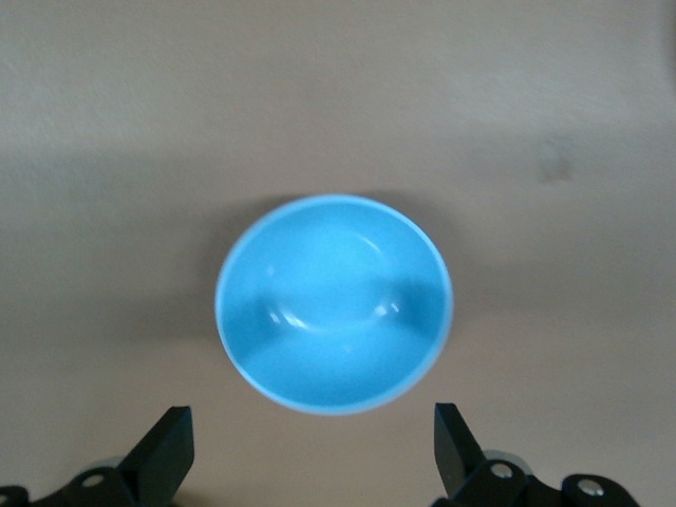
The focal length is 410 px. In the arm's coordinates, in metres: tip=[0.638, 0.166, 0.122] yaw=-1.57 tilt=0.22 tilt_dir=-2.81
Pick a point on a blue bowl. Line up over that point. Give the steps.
Blue bowl: pixel (334, 293)
Going straight down, the gripper lands at: (312, 298)
Offset right in the image: about 0.014 m
Offset up in the image: about 0.003 m
Image right, in the arm's axes = (cos(yaw), sin(yaw)) = (cos(-1.57), sin(-1.57)) = (0.001, -1.000)
Image up, in the arm's axes = (-sin(yaw), cos(yaw)) = (1.000, 0.001)
Move = offset right * image right + offset up * image up = 0.014 * (0.001, -1.000) + 0.003 * (1.000, 0.001) = (0.003, -0.014) m
Goal = tip + move = (0.638, 0.166) + (0.003, -0.014) = (0.641, 0.152) m
Distance to move = sqrt(0.003^2 + (-0.014)^2) = 0.014 m
Lined up to begin with (within 0.02 m)? 0.014 < 0.02, so yes
